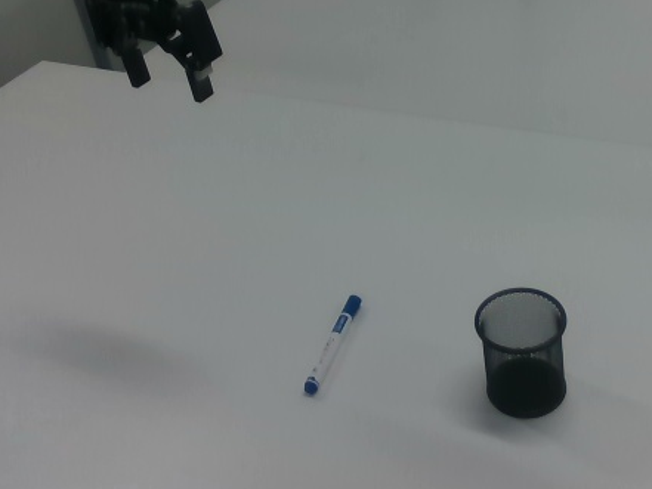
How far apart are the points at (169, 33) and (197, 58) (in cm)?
4.4
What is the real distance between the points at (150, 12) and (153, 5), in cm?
1.2
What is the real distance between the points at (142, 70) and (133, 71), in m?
0.01
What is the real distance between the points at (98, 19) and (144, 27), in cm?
7.8
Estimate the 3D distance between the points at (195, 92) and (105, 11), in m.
0.13
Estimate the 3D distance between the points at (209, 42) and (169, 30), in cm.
4.1
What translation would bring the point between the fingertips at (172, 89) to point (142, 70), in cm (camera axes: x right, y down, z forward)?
-3.6, -2.2, 1.8
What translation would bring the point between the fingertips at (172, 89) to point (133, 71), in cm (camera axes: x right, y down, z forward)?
-4.2, -1.9, 0.8
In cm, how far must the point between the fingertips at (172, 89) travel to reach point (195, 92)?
5.1
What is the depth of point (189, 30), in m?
0.84
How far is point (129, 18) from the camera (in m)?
0.87
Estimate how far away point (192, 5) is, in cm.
84.1
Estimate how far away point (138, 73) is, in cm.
94.2
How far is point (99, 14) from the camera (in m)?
0.90
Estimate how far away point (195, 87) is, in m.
0.89
